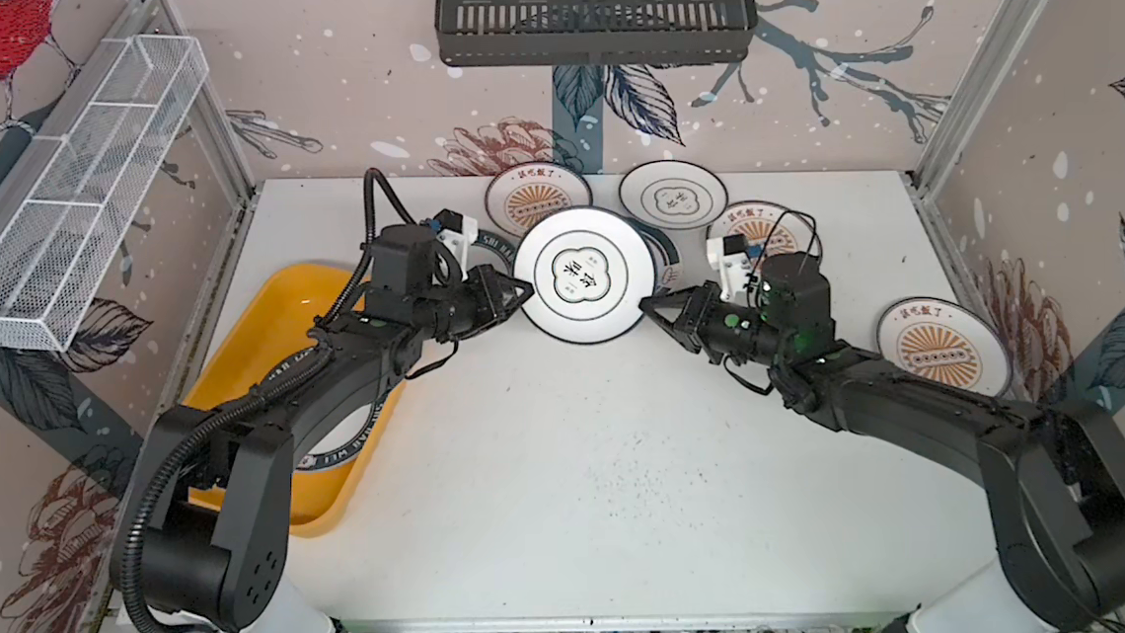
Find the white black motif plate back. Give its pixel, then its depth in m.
(663, 194), 1.199 m
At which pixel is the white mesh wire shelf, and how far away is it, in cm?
(40, 273), 71.9 cm
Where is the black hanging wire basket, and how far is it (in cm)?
(488, 11), 95.2 cm
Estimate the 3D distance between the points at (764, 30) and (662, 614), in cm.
80.0
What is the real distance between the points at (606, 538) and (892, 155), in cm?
81.6
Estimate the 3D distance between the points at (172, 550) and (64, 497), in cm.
50.1
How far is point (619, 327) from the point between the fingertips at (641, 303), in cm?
4.1
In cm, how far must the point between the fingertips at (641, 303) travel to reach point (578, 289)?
7.9
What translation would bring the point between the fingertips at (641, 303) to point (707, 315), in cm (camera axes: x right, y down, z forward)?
6.0, 0.6, -8.7
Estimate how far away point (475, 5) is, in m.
0.953
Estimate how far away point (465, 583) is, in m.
0.831
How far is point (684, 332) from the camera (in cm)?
78.5
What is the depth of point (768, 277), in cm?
71.3
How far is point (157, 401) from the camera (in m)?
1.017
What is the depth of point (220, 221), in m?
1.226
